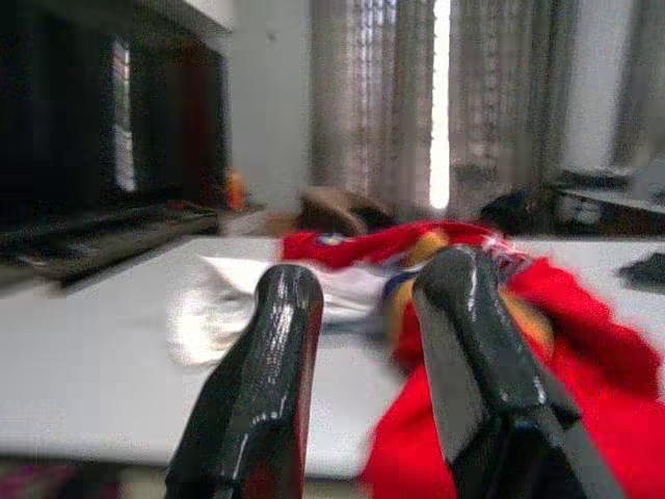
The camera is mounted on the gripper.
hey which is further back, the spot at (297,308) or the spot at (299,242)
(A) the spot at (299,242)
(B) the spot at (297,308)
A
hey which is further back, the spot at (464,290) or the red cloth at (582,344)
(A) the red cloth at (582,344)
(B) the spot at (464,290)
A
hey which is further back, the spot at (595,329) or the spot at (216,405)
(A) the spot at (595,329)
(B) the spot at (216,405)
A
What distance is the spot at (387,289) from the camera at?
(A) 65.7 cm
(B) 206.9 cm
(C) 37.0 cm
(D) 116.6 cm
C
